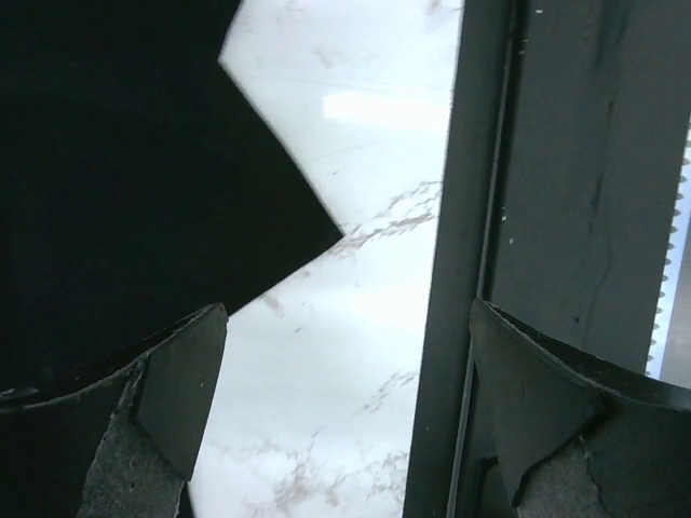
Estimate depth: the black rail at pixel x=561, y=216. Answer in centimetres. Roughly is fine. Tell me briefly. Depth: 27 centimeters.
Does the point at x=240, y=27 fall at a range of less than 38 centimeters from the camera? Yes
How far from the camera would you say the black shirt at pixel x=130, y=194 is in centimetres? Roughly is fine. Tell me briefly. 24 centimeters or so.
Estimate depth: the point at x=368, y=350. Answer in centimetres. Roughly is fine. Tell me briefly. 27 centimeters or so.
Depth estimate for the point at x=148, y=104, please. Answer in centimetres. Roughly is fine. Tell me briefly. Maybe 23 centimeters.
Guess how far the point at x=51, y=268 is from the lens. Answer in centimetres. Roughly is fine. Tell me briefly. It's roughly 24 centimeters from the lens.
